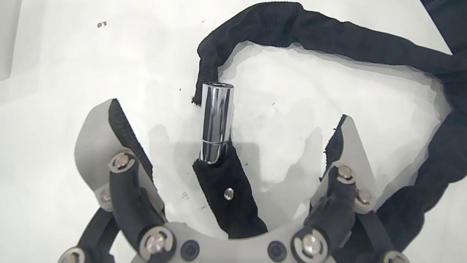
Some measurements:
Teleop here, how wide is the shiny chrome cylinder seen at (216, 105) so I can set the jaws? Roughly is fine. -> 17 millimeters
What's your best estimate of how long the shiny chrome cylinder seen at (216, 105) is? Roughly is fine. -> 48 millimeters
